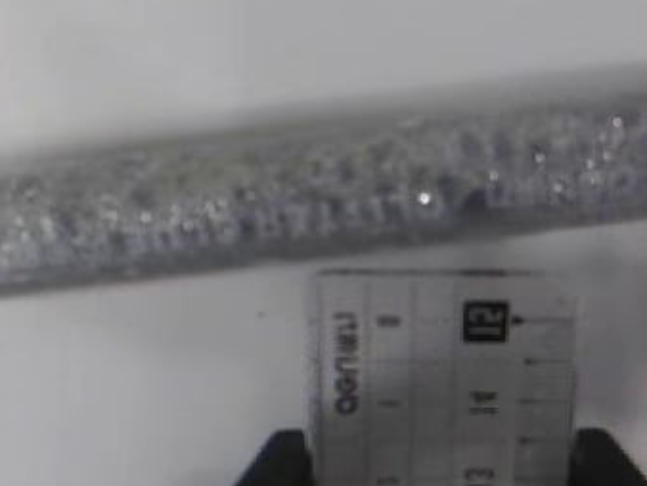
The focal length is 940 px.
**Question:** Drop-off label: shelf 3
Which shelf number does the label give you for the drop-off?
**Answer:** The label gives shelf 3.

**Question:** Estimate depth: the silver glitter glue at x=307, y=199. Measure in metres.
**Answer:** 0.099 metres.

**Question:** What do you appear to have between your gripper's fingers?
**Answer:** A pale, flat piece with ruler markings and numbers appears to be between them.

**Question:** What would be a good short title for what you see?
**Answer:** Silver glitter close-up on white

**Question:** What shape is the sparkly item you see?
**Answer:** It is long and narrow, like a rod or tube.

